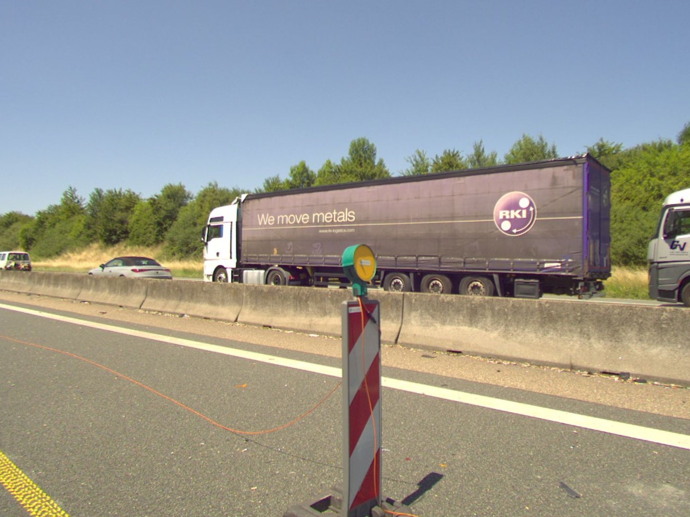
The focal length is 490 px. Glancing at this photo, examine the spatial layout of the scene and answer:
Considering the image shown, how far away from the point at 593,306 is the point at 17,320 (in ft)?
38.2

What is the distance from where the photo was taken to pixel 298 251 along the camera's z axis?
18.4 metres

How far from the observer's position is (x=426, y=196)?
48.8ft

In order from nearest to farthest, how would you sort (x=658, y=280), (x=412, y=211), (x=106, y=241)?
(x=658, y=280) < (x=412, y=211) < (x=106, y=241)

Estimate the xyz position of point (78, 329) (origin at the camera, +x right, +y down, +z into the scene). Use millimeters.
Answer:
(-5277, 1355, 9774)

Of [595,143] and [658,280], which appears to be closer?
[658,280]

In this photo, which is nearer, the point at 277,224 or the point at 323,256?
the point at 323,256

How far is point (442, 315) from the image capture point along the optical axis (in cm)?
718

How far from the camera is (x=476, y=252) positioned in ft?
45.3

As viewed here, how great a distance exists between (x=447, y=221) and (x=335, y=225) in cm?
442

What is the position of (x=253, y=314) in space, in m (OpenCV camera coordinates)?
(-1.81, 1.08, 9.80)

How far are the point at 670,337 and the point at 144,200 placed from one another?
67.2 meters

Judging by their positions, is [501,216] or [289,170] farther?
[289,170]

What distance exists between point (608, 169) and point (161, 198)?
5588cm

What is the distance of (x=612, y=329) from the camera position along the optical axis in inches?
226

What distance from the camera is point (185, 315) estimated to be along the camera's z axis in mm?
11252

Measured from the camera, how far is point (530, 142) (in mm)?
32054

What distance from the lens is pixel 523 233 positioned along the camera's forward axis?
42.5ft

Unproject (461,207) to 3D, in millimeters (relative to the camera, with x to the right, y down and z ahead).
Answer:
(3378, -1455, 14120)

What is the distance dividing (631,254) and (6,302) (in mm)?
17777

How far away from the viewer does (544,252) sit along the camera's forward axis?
41.4 feet

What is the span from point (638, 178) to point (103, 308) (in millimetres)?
13957

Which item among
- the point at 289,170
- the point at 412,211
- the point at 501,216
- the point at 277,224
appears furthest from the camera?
the point at 289,170
